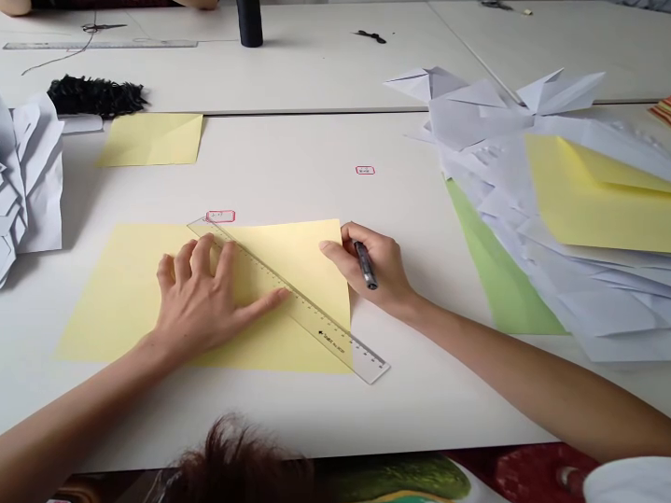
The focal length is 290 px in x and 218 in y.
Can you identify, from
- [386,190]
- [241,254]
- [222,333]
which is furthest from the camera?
[386,190]

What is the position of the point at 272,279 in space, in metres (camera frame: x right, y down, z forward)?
(-0.074, 0.043, 0.337)

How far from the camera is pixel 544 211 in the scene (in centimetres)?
42.1

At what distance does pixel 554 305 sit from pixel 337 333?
239 mm

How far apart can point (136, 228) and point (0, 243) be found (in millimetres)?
153

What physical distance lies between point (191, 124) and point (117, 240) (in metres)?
0.284

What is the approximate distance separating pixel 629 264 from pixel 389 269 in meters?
0.288

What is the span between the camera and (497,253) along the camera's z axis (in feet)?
1.342

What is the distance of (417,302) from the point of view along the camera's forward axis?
0.301 m

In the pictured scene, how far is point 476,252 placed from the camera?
0.406m

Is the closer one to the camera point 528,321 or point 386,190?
point 528,321

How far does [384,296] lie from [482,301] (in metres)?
0.139

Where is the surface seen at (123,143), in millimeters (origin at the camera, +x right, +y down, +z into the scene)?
(-330, -223, 400)

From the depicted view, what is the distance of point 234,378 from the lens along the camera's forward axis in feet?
0.910

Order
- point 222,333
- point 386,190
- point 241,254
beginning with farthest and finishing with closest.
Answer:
point 386,190 > point 241,254 > point 222,333

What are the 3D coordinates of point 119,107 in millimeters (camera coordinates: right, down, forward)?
(-355, -316, 419)

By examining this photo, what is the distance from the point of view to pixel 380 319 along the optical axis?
0.334 m

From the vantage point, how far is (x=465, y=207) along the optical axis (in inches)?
17.16

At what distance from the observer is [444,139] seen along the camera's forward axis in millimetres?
505

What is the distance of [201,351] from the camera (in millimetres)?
260

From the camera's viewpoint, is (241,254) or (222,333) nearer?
(222,333)

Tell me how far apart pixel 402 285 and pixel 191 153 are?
1.278 feet
